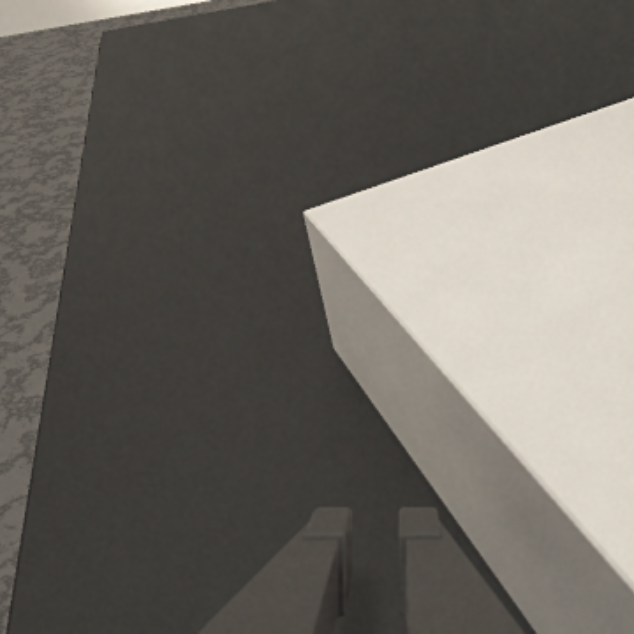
Q1. Where do I need to move, side to side and up and down, to be pointing at point (191, 217)?
(A) left: 11 cm, then down: 10 cm (B) right: 11 cm, then down: 10 cm (C) right: 11 cm, then up: 10 cm (D) left: 11 cm, then up: 10 cm
A1. D

Q2. Which way and how far, on each of its three axes, should the hand travel to reach point (562, 92)?
(A) left: 11 cm, then up: 20 cm, then forward: 30 cm (B) right: 11 cm, then up: 20 cm, then forward: 30 cm (C) right: 11 cm, then down: 20 cm, then forward: 30 cm (D) left: 11 cm, then down: 20 cm, then forward: 30 cm
A2. B

Q3. Forward gap along the tool axis between gripper tips and point (191, 217)?
(A) 13 cm (B) 36 cm (C) 8 cm (D) 22 cm
A3. D

